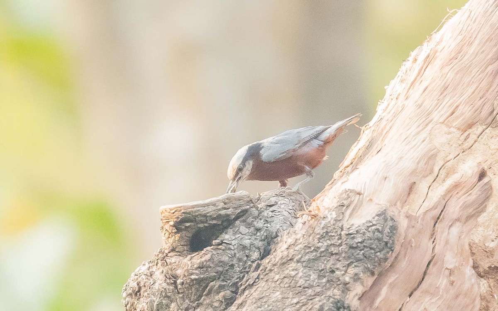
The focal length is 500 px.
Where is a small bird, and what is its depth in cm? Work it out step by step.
Location: (285, 155)
Endpoints: (228, 177), (361, 114)
Size in the image = sqrt((361 - 228)^2 + (177 - 114)^2) = 147 px
Physical size: about 12.0 cm
Depth = focal length * physical size / size in the image = 500 * 12.0 / 147 = 40.8 cm
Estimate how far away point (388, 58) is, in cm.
45.2
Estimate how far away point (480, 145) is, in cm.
29.9
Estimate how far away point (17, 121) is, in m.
0.463
